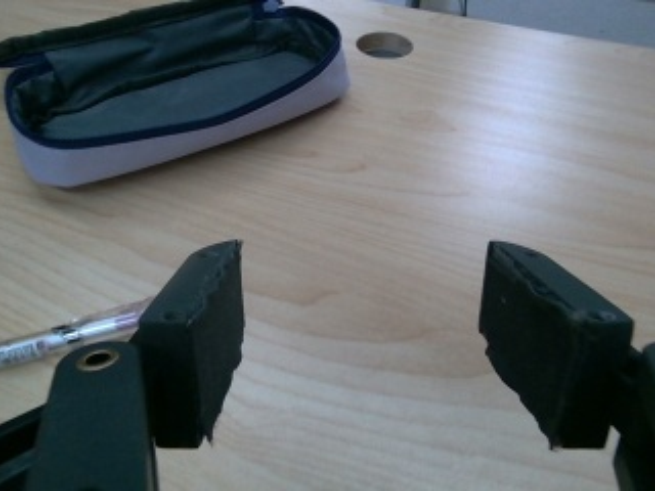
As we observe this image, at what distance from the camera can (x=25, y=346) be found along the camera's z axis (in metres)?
0.195

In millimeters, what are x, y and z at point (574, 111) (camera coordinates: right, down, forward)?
(182, -99, 327)

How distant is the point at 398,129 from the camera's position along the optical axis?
0.311m

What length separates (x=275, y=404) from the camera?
0.186 m

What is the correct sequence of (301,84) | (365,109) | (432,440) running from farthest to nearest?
(365,109), (301,84), (432,440)

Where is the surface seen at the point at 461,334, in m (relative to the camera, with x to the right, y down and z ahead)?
(0.063, 0.042, 0.208)

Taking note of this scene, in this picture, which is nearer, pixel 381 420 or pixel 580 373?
pixel 580 373

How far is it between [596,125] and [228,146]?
26.0 cm

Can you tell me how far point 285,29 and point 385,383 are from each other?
28.8 cm

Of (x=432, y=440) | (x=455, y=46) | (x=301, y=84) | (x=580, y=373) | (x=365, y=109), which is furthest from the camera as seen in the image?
(x=455, y=46)

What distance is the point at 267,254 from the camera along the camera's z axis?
0.237 meters

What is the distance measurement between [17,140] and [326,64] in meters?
0.190

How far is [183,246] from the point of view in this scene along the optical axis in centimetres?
24.1

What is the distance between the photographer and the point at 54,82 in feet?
0.990

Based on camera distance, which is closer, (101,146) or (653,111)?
(101,146)

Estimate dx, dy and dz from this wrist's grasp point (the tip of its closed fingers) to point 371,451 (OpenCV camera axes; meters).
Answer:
(0.009, 0.074, 0.062)

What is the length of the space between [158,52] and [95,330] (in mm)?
220

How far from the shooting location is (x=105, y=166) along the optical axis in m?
0.254

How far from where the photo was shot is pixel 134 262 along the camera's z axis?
0.233 metres

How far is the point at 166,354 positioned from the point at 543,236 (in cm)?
23.1

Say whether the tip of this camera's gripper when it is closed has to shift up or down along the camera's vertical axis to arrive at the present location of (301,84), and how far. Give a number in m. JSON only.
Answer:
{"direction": "up", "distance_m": 0.110}

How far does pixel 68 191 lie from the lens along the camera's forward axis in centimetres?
26.8

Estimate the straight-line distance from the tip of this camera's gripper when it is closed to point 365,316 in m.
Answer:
0.105

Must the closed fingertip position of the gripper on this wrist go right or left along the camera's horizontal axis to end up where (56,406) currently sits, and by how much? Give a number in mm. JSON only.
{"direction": "left", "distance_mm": 45}

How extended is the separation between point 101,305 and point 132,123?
0.136 meters

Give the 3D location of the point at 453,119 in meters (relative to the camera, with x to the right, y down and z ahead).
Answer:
(0.090, -0.090, 0.319)

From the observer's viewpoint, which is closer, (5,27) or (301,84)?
(301,84)
